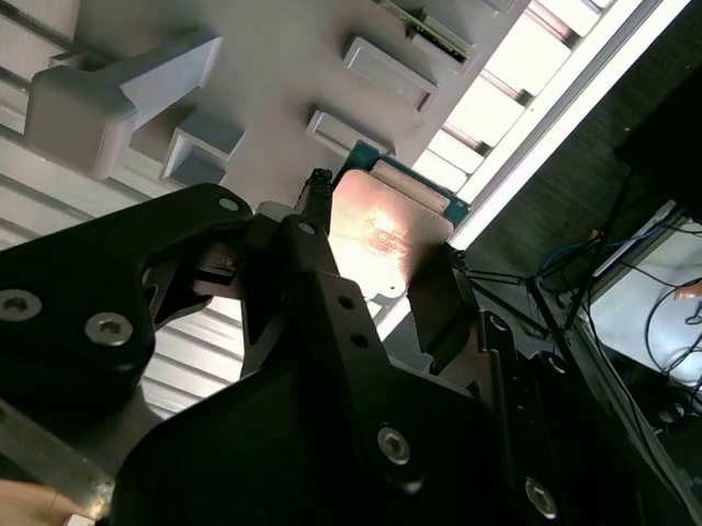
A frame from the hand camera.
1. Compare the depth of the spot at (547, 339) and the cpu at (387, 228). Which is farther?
the spot at (547, 339)
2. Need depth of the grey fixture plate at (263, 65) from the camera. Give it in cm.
approx. 26.1 centimeters
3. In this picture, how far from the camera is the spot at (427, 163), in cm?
approx. 30.1 centimeters
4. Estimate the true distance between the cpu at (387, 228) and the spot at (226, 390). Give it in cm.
approx. 9.0 centimeters
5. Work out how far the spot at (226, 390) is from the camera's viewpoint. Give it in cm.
approx. 6.9 centimeters
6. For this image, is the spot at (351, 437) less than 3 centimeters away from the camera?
no
